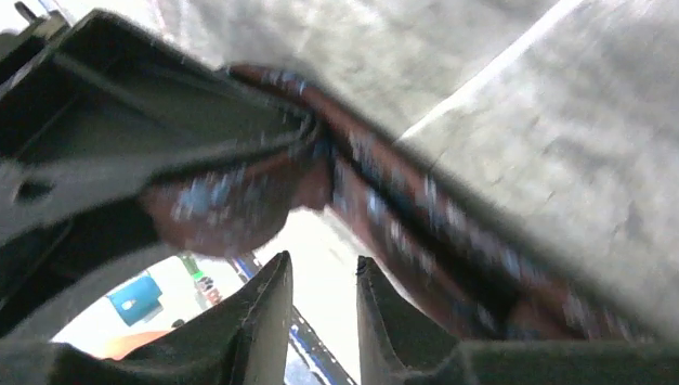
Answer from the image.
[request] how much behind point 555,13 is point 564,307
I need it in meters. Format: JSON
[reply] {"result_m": 0.028}
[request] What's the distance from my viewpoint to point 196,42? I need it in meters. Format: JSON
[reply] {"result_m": 0.220}
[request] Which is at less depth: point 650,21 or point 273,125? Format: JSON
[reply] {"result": "point 650,21"}
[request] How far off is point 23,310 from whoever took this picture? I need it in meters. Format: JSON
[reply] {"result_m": 0.157}
